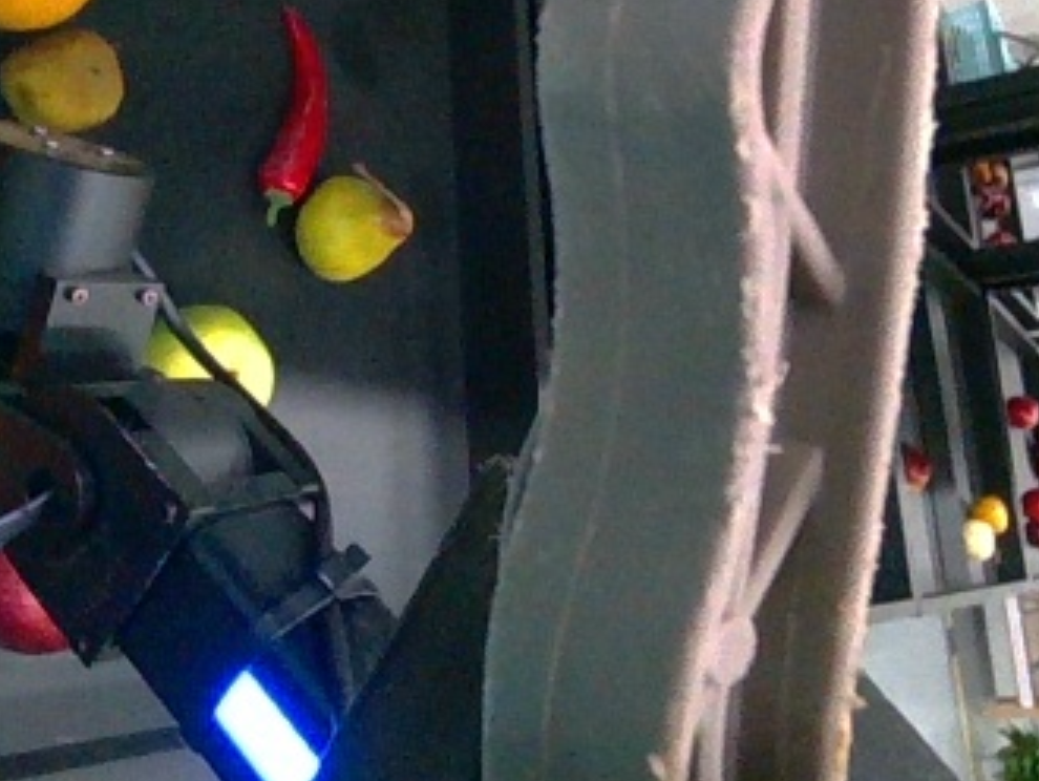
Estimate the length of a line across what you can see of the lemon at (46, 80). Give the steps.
Actual size ~ 5.9 cm
Edge pixels: (1, 80), (121, 80)
Apparent size = 121 - 1 = 120 px
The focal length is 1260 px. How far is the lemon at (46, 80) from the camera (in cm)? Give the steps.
Distance = focal length * actual size / apparent size = 1260 * 5.9 / 120 = 62.0 cm
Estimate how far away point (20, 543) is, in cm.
34.3
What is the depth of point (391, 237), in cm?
82.8
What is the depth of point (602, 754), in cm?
6.0
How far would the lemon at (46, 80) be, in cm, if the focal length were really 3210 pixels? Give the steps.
Distance = focal length * actual size / apparent size = 3210 * 5.9 / 120 = 157.8 cm
